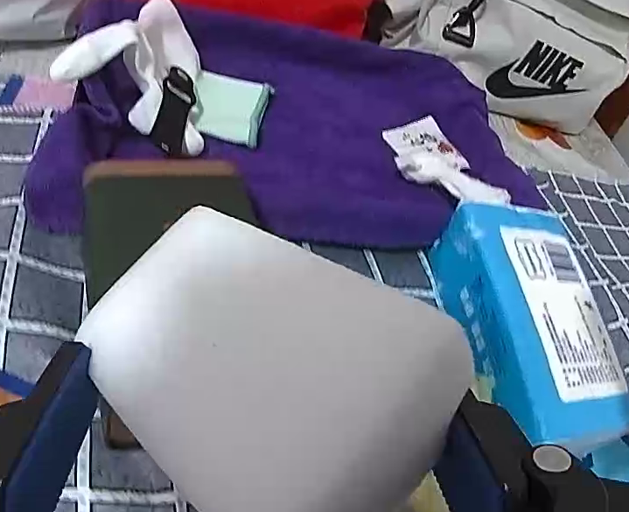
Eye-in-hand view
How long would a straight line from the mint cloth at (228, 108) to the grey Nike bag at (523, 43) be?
315 millimetres

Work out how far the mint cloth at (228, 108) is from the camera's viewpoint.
371 millimetres

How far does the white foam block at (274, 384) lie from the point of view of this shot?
91 millimetres

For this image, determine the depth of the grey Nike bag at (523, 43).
483 millimetres

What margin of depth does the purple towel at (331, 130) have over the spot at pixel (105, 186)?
183 millimetres

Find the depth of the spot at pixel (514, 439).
85 millimetres

